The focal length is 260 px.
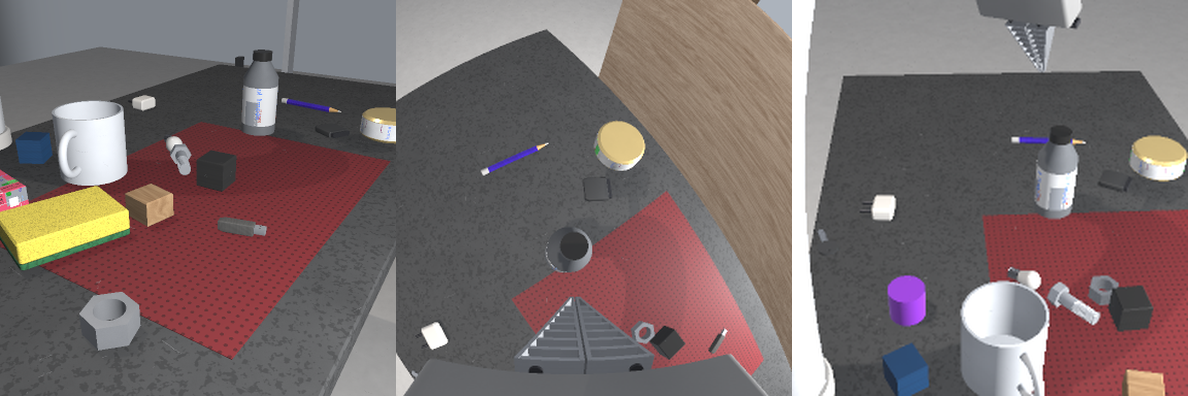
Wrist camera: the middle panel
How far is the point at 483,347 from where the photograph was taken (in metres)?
0.313

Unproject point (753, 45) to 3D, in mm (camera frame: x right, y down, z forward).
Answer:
(355, -321, 410)

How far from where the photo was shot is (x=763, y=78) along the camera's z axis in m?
0.440

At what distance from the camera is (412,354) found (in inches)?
10.93

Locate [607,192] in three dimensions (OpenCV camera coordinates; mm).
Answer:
(22, -10, 417)

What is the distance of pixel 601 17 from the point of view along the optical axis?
181.8cm

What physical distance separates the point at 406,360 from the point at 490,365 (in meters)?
0.146

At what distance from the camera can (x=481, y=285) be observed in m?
0.341

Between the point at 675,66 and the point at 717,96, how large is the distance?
14.5 centimetres

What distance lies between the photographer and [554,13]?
1726 mm

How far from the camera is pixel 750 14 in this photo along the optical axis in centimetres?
36.8

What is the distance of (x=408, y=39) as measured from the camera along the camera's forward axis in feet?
4.561

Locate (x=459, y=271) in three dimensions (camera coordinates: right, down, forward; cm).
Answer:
(-20.1, 11.4, 33.8)

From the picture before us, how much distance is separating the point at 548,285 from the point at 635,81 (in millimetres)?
701

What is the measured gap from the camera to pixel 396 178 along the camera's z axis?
1.154ft

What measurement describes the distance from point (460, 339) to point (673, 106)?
783mm

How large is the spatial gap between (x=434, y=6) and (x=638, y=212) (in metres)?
2.597
